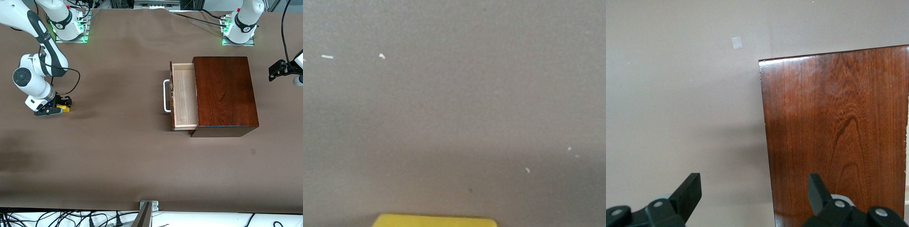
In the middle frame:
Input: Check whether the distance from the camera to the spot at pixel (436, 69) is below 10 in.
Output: Yep.
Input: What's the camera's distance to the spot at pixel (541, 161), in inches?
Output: The camera is 6.3 in from the spot at pixel (541, 161).
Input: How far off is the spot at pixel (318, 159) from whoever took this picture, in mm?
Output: It's 161 mm away.
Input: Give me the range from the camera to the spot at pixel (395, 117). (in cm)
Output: 15.9 cm from the camera.
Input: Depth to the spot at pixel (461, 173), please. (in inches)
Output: Depth: 6.3 in.
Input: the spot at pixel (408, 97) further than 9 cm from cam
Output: Yep.
